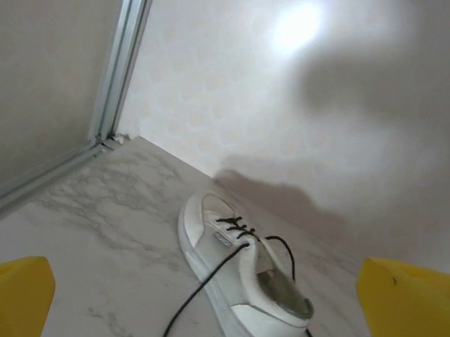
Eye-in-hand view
Operator: Based on the wrist camera image, which vertical direction must the end effector shift to point directly at the sneaker at x=241, y=280?
Robot: down
Operator: is the gripper right of the sneaker at x=241, y=280
Robot: no
Operator: Tell me the distance between the camera and the sneaker at x=241, y=280.
Robot: 12.7 inches
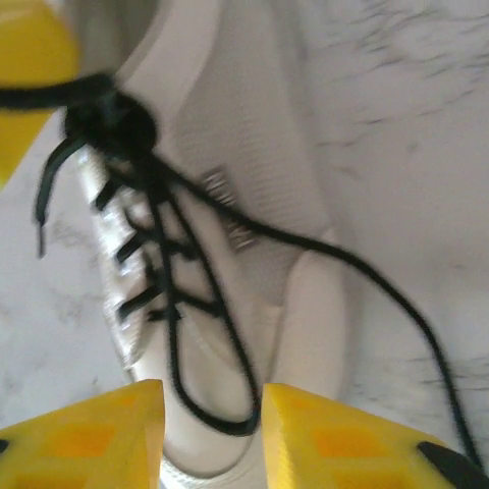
Operator: Based on the wrist camera image, which vertical direction must the end effector shift to point directly at the sneaker at x=242, y=153?
Robot: up
Operator: Tell me the distance between the camera and the sneaker at x=242, y=153.
Robot: 5.2 inches
